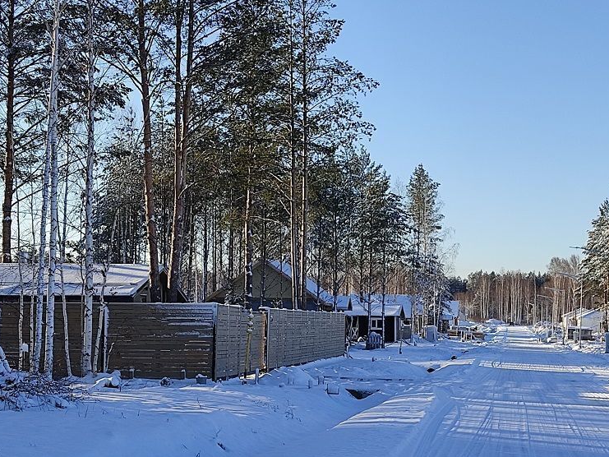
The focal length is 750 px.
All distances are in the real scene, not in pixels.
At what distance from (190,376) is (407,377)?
1153cm

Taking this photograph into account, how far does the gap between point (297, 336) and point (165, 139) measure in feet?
37.1

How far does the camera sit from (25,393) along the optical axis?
498 inches

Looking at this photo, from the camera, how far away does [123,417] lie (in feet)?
38.8

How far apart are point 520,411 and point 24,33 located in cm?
1637

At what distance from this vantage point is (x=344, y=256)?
57154 mm

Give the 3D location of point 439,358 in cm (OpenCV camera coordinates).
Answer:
(828, 801, 4553)

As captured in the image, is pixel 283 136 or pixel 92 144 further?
pixel 283 136

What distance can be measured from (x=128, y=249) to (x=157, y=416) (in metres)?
42.7

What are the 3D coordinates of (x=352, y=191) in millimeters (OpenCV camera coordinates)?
(3412, -2561, 52611)

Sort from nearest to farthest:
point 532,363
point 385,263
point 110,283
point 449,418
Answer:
point 449,418, point 110,283, point 532,363, point 385,263

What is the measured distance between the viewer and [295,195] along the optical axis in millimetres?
33069

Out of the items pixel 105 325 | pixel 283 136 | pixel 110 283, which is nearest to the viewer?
pixel 105 325

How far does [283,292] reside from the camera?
53.5m

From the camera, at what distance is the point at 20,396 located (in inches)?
485

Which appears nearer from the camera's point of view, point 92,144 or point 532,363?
point 92,144

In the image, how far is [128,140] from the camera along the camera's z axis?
2329 centimetres

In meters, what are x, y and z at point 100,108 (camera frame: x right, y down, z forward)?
(-5.76, -3.37, 21.25)

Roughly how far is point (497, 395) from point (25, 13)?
16.6 meters

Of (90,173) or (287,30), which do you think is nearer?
(90,173)

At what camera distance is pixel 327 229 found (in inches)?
2096

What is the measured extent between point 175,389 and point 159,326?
2912 mm

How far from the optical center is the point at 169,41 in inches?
844
